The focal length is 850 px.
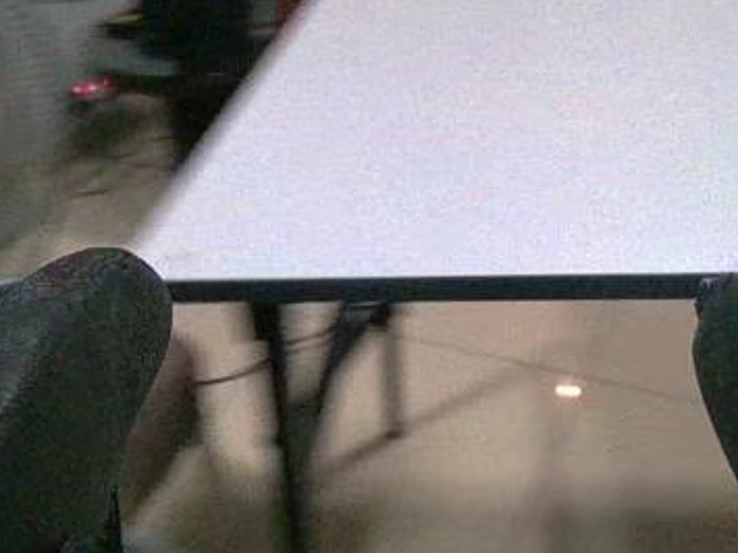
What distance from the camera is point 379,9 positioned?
2.822ft

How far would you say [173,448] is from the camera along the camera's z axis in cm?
82.1

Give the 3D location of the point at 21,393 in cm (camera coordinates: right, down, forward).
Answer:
(-2.7, 0.9, 6.7)

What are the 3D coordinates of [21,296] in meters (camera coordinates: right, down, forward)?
(-0.032, 0.002, 0.078)

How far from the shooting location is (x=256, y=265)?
451 mm

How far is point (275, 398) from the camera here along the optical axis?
0.56 metres

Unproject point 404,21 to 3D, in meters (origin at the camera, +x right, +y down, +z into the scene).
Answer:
(0.034, -0.249, 0.826)

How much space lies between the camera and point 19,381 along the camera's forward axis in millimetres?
68

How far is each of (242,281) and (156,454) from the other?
41.3 centimetres

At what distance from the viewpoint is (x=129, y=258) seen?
0.304 feet

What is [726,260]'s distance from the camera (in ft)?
1.34

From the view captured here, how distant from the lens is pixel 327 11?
2.847 feet

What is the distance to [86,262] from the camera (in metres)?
0.09
